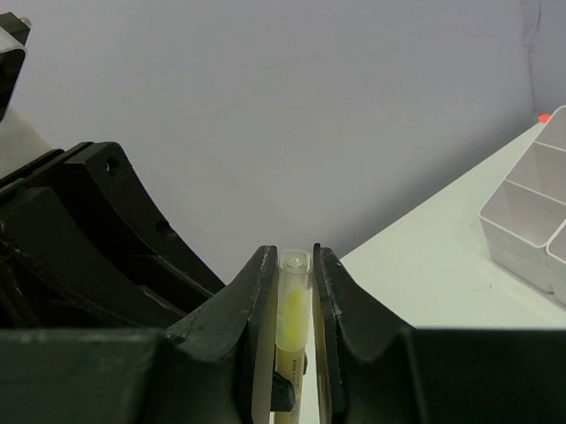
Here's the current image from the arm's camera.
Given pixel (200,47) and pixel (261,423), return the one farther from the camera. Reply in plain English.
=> Pixel (200,47), it's more distant.
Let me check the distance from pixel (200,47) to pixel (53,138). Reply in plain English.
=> Around 19 centimetres, point to point.
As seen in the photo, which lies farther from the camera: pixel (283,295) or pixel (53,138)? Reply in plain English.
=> Pixel (53,138) is more distant.
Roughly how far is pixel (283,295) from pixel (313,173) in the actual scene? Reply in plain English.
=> About 50 centimetres apart.
